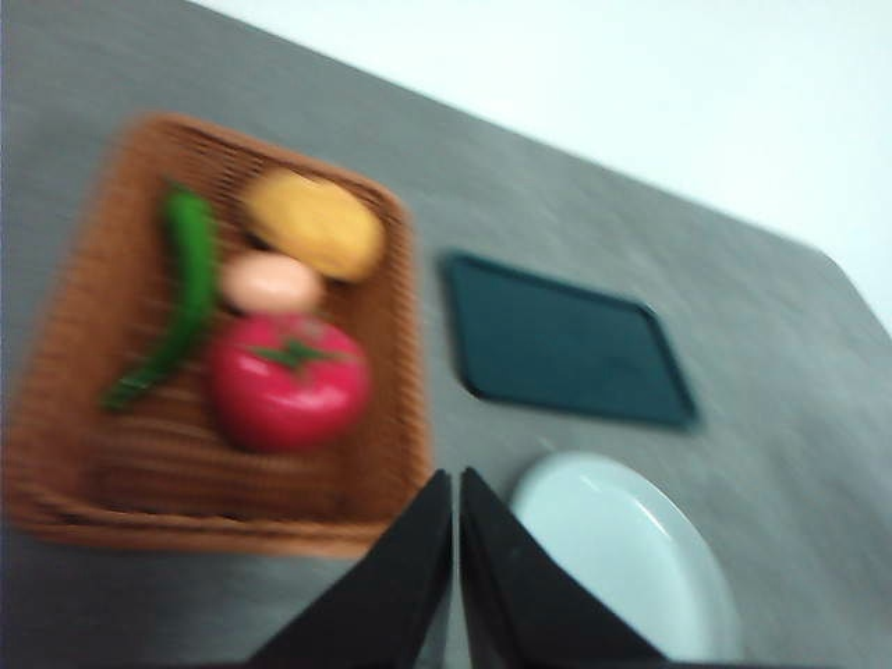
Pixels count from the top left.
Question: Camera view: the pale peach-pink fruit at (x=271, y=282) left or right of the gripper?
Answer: I'm going with left.

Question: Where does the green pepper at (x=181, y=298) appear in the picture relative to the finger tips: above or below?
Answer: The green pepper at (x=181, y=298) appears above the finger tips in the picture.

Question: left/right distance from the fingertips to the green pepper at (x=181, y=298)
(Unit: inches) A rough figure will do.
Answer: Should be 6 in to the left.

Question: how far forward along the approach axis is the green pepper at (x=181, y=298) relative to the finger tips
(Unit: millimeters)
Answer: Roughly 256 mm.

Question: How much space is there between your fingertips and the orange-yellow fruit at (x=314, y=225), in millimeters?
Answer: Around 334 mm to the orange-yellow fruit at (x=314, y=225).

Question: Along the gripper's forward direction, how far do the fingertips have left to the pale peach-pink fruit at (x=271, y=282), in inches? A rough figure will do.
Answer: The pale peach-pink fruit at (x=271, y=282): 11 in.

